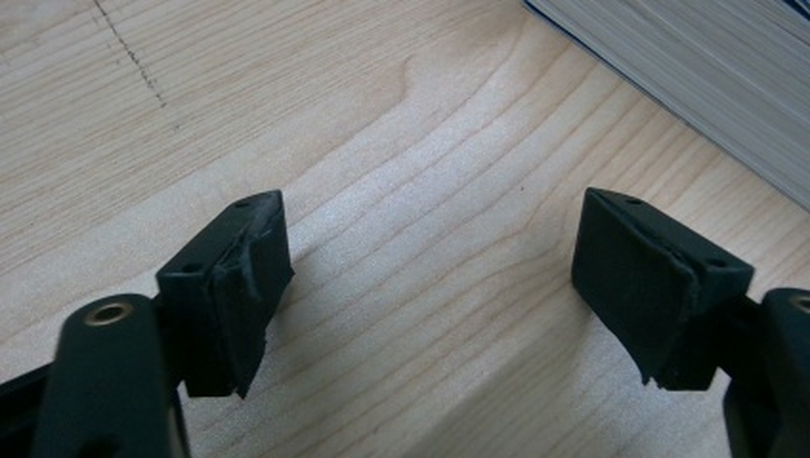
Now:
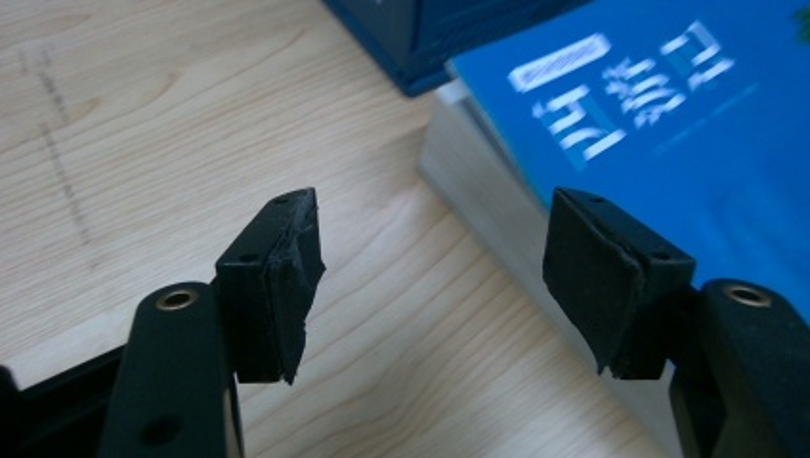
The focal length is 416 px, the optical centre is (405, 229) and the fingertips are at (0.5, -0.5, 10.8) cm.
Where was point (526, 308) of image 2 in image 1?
[687, 131]
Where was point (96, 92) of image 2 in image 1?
out of view
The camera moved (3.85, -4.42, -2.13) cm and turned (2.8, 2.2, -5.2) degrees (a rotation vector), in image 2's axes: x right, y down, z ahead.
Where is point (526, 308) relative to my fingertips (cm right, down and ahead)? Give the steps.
Match in image 1: (687, 131)
Lens distortion: small
With the camera's turn undone = (687, 131) rotated by (-2.8, -2.2, 5.2) degrees = (668, 179)
Shift in x = 668 − 526 = 142 px
Pixels from centre = 668 − 405 = 263 px
Depth = (focal length × move right − pixels from centre × move ahead) / shift = (416 × 3.85 − 263 × (-2.13)) / 142 = (1601.6 − (-560.19)) / 142 = 2161.79 / 142 = 15.2 cm
Right of the camera = (x − centre x) × depth / focal length = (526 − 405) × 15.2 / 416 = 4.4 cm
Down from the camera = (y − centre y) × depth / focal length = (308 − 229) × 15.2 / 416 = 2.9 cm
Offset = (right, down, depth) − fingertips = (4.4, 2.9, 15.2) − (0.5, -0.5, 10.8) = (3.9, 3.4, 4.4) cm
Is that point where the fingertips would close? no
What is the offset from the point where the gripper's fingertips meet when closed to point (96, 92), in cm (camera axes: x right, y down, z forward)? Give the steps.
Match in image 1: out of view, so can't triangulate
Estimated depth ≈ 18.1 cm
Right of the camera ≈ -13.6 cm
Down from the camera ≈ -6.0 cm
Offset = (right, down, depth) − fingertips = (-13.6, -6.0, 18.1) − (0.5, -0.5, 10.8) = (-14.1, -5.5, 7.3) cm
Is that point where the fingertips would close? no
